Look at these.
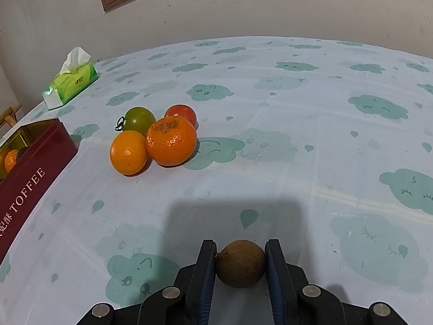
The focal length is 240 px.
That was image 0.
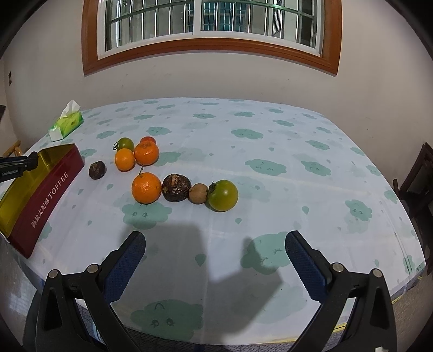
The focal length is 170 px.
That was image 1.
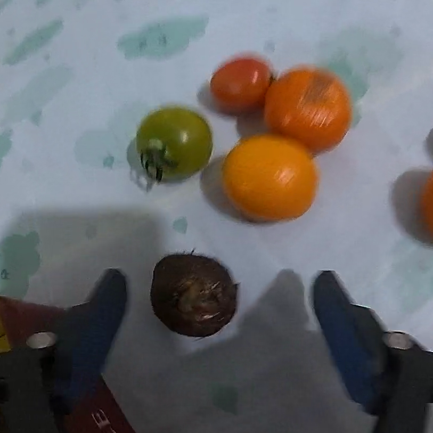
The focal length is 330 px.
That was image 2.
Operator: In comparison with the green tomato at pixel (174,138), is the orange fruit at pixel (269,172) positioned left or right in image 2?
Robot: right
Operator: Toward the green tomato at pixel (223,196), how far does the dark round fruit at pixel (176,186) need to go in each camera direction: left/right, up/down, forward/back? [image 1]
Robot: right by 5.6 centimetres, down by 1.0 centimetres, back by 1.8 centimetres
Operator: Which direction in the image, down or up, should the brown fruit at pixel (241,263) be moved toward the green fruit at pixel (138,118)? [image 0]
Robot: up
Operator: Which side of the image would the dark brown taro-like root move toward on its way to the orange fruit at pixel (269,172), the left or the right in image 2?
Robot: right
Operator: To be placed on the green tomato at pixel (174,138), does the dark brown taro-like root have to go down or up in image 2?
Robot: up
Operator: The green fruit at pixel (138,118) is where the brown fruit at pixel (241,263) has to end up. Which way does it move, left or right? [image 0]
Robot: left
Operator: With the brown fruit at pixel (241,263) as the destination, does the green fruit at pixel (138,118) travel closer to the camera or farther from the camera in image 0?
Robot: closer
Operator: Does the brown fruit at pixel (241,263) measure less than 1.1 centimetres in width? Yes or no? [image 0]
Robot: no
